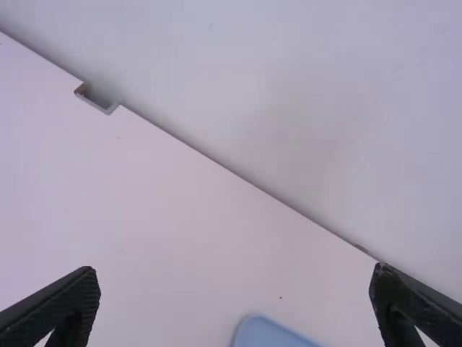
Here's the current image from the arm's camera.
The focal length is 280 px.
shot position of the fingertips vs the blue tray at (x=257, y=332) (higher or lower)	higher
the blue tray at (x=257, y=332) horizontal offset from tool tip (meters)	0.034 right
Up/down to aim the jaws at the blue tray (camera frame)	down
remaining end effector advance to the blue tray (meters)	0.191
